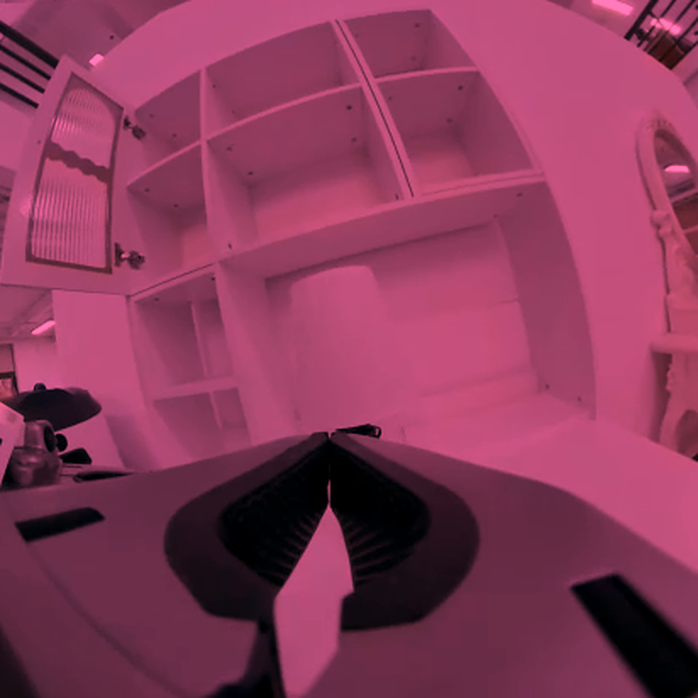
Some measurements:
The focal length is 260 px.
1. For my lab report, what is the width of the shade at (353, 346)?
0.131 m
